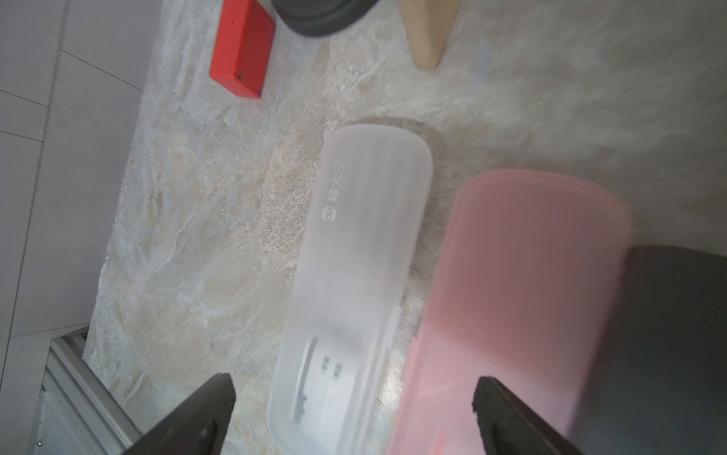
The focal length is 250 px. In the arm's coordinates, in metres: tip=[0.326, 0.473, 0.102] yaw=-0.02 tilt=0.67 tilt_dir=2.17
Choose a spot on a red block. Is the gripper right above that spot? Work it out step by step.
Red block: pixel (243, 43)
Going straight down, the gripper lands at: (404, 332)
Error right in the image ≈ -0.114 m
Error up in the image ≈ 0.196 m
Image right, in the arm's axes = (cos(yaw), sin(yaw)) = (cos(-0.02), sin(-0.02)) = (1.000, -0.020)
Image up, in the arm's axes = (-sin(yaw), cos(yaw)) = (0.020, 1.000)
Move = error right × image right + error up × image up = -0.114 × (1.000, -0.020) + 0.196 × (0.020, 1.000) = (-0.110, 0.198) m
New position = tip + move = (0.326, 0.473) + (-0.110, 0.198) = (0.216, 0.671) m
Length of the move = √((-0.110)² + 0.198²) = 0.227 m
Lined up (within 0.02 m)? 0.227 ≥ 0.02, so no
